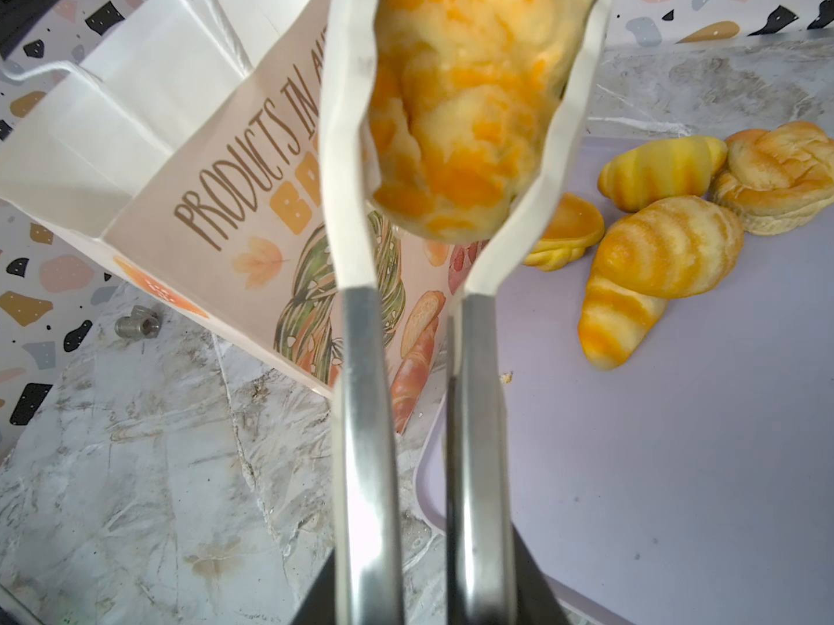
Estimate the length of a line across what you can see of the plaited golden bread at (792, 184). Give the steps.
Physical size: about 7.9 cm
Edges: (753, 129), (814, 216)
Size in pixels = sqrt((814 - 753)^2 + (216 - 129)^2) = 106 px
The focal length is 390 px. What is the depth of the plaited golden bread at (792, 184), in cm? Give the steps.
Depth = focal length * physical size / size in pixels = 390 * 7.9 / 106 = 29.1 cm
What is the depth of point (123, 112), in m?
0.201
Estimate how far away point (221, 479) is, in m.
0.375
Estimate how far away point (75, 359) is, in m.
0.525
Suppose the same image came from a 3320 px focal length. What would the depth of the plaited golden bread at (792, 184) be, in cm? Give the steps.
Depth = focal length * physical size / size in pixels = 3320 * 7.9 / 106 = 247.4 cm
